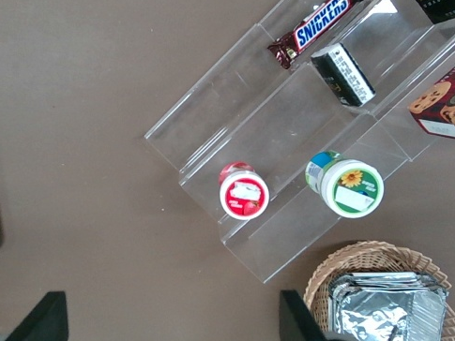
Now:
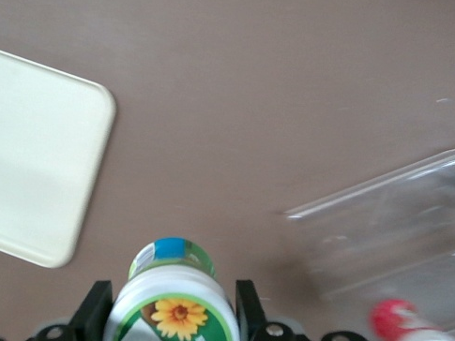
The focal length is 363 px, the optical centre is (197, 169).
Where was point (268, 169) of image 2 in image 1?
[115, 104]
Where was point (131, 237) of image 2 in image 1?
[38, 204]
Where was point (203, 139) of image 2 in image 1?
[54, 102]
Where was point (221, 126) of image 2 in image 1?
[64, 86]
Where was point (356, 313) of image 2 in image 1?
hidden
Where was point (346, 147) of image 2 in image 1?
[168, 60]
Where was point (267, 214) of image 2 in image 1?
[132, 141]
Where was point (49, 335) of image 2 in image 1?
on the gripper
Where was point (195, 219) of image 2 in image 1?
[79, 169]
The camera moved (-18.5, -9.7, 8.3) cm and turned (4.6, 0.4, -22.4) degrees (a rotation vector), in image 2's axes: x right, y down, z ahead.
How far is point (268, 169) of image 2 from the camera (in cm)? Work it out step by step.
Same point in image 1: (115, 104)
Lens distortion: small
Without the rotation = (115, 104) rotated by (-4.6, -0.4, 22.4) degrees = (139, 107)
Disparity in x = 139 − 268 = -129 px
Pixels from centre = 139 − 197 = -58 px
Depth = (focal length × move right − pixels from centre × move ahead) ÷ disparity = (363 × (-18.5) − (-58) × 8.3) ÷ (-129) = (-6715.5 − (-481.4)) ÷ (-129) = -6234.1 ÷ (-129) = 48.3 cm
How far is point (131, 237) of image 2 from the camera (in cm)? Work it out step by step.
Same point in image 1: (38, 204)
Lens distortion: small
Without the rotation = (38, 204) rotated by (-4.6, -0.4, 22.4) degrees = (27, 169)
Disparity in x = 27 − 131 = -104 px
Pixels from centre = 27 − 197 = -170 px
Depth = (focal length × move right − pixels from centre × move ahead) ÷ disparity = (363 × (-18.5) − (-170) × 8.3) ÷ (-104) = (-6715.5 − (-1411)) ÷ (-104) = -5304.5 ÷ (-104) = 51.0 cm
